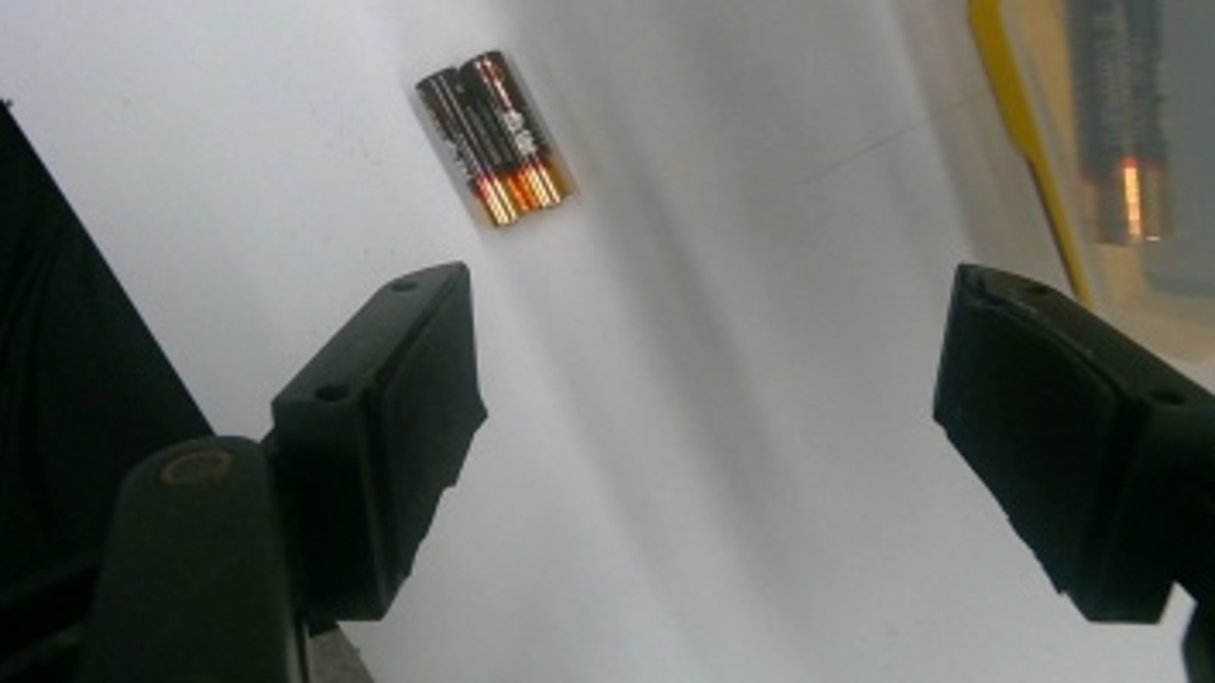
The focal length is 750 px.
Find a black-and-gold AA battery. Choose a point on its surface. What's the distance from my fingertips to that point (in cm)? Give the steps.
Where the fingertips would meet: at (706, 338), depth ≈ 11.2 cm
Black-and-gold AA battery: at (489, 80), depth ≈ 22.0 cm
Ahead = object depth − fingertip depth = 22.0 − 11.2 = 10.8 cm
Right of the fingertips ≈ -5.6 cm
Down from the fingertips ≈ -7.0 cm
Straight-line distance = √(ahead² + right² + down²) = √(10.8² + (-5.6)² + (-7.0)²) = 14.0 cm
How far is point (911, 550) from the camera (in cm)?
28.6
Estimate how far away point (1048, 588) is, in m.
0.299
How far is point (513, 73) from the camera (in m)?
0.234
